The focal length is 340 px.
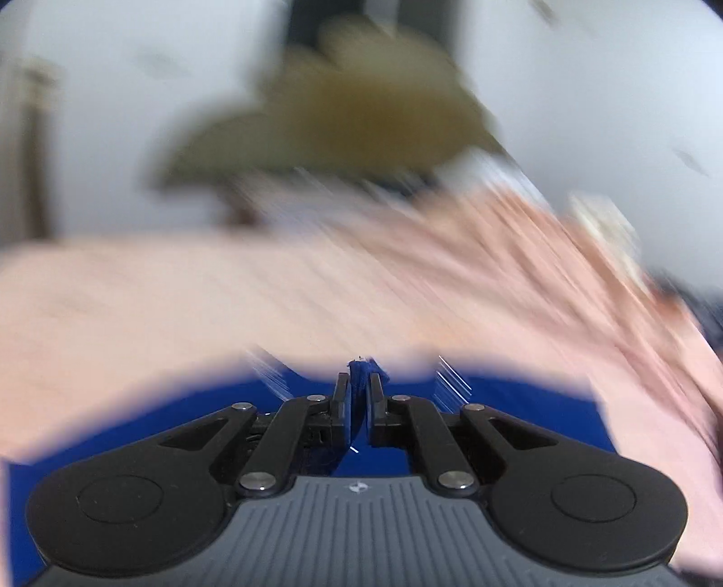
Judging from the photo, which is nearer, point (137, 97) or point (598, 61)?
point (137, 97)

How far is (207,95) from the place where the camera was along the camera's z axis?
1028 millimetres

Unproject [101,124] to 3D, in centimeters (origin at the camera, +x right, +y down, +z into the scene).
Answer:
(-95.8, -65.2, 86.1)

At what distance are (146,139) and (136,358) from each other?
1.12m

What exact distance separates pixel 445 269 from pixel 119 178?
48.50 inches

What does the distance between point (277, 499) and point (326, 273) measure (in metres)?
0.46

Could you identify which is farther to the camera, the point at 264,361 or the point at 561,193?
the point at 561,193

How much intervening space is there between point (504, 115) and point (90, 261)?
2.14 meters

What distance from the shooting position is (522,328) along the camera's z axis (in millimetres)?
429

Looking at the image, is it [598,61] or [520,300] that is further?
[598,61]

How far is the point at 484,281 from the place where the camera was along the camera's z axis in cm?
50.3

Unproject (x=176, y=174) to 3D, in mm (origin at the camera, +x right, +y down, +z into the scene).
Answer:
(-693, -475, 1098)

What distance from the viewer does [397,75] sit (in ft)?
4.25

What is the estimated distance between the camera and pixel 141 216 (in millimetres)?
1119

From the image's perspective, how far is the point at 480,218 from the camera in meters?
0.69

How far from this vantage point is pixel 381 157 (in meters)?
1.48

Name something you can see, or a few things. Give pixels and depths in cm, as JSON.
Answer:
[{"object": "olive headboard", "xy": [326, 113], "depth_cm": 126.2}, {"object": "pink bedspread", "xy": [362, 294], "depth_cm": 46.8}]

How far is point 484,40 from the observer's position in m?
1.41
